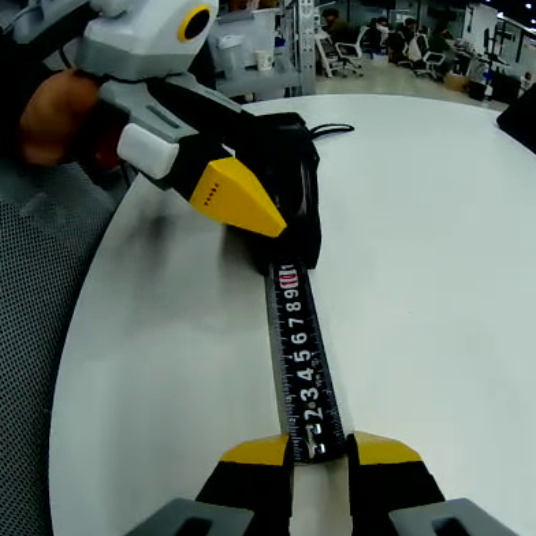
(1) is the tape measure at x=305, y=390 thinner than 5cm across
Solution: Yes
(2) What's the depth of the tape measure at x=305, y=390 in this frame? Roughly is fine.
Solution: In camera coordinates, the tape measure at x=305, y=390 has a depth of 13cm.
